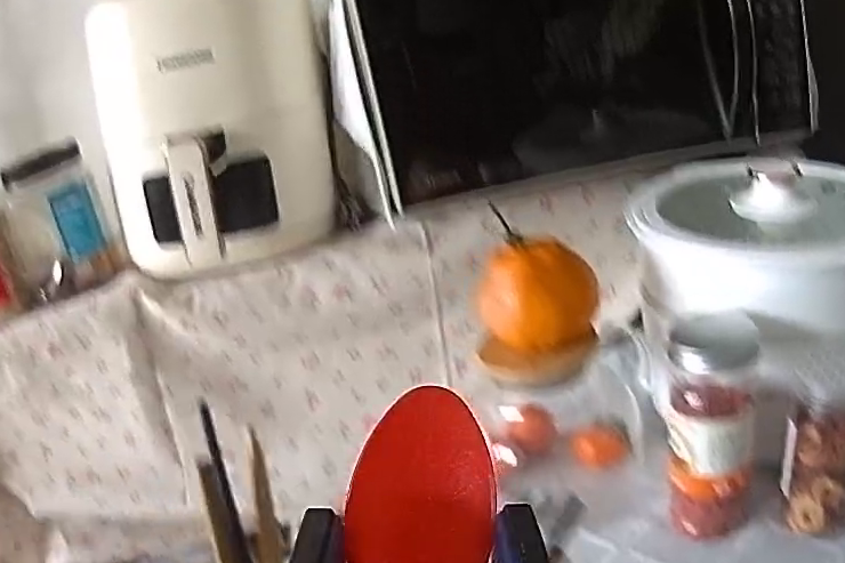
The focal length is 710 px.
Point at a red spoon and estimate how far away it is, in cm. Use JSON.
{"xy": [420, 491], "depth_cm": 12.1}
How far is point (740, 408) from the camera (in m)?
0.399
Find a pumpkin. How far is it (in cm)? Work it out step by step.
Position in the image: (534, 300)
Edges: (524, 357), (552, 239)
Apparent size = √((552 - 524)² + (357 - 239)²) = 121 px
Actual size ≈ 7.8 cm
Distance = focal length · actual size / apparent size = 710 · 7.8 / 121 = 45.8 cm
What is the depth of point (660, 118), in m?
0.627
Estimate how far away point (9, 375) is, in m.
0.663
